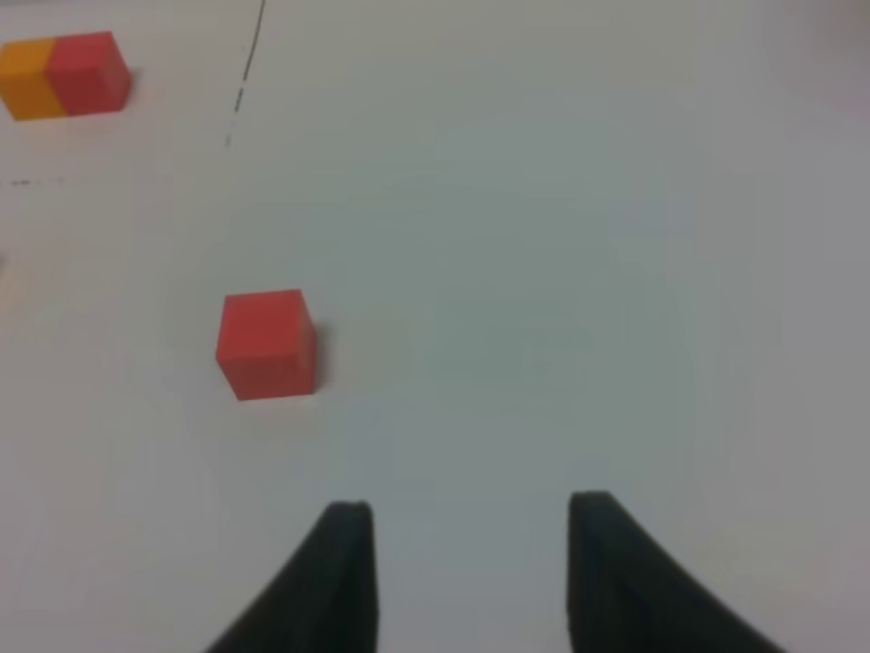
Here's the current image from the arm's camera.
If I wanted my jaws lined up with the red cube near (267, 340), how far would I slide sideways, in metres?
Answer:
My estimate is 0.080 metres to the left.
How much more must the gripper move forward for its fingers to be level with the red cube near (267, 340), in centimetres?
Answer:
The red cube near (267, 340) is 25.0 centimetres ahead.
